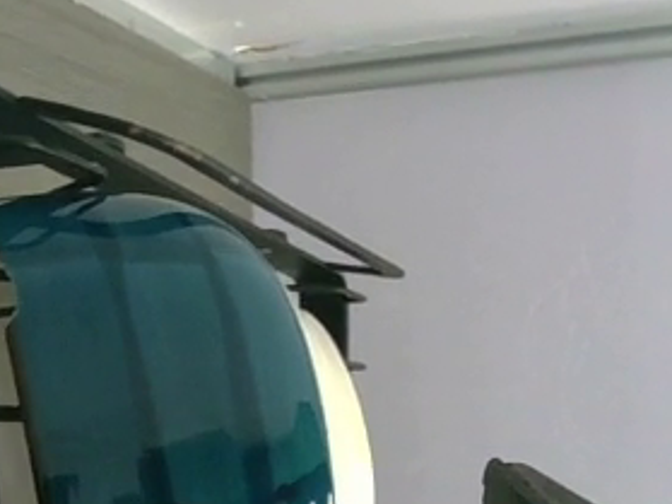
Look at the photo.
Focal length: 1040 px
> How much distance separates the camera from the surface at <63, 336>?
153 millimeters
> How much distance separates the camera from the surface at <331, 66>?
924 millimeters
> How much distance separates the camera from the surface at <494, 288>?
891 millimeters
> How much distance separates the camera from the surface at <379, 415>?
915 millimeters
> How much distance separates the camera from the surface at <323, 194>?
941 millimeters
